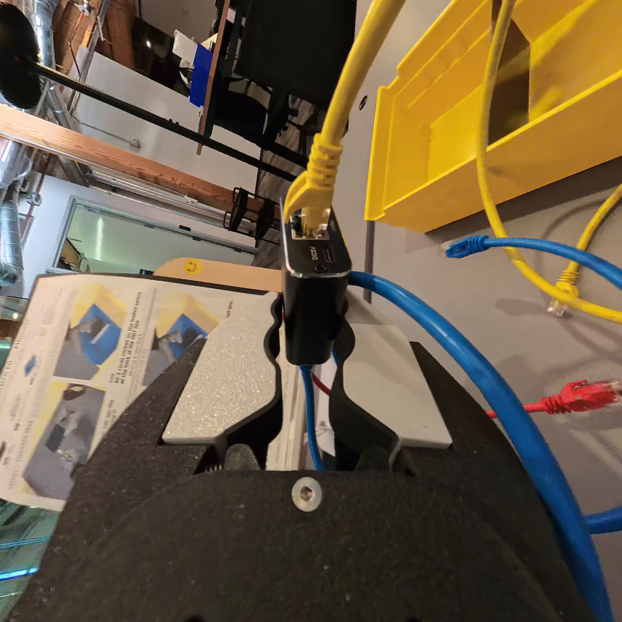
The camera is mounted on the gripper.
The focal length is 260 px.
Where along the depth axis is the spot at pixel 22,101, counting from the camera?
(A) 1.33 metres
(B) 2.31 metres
A
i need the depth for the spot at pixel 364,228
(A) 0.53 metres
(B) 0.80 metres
A
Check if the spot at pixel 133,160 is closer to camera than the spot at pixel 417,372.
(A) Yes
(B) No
B
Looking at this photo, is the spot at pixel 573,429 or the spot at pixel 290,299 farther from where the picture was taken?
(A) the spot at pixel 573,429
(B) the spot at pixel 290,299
A
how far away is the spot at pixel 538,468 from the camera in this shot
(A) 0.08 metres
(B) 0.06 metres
B
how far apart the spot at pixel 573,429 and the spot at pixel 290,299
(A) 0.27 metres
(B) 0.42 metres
A
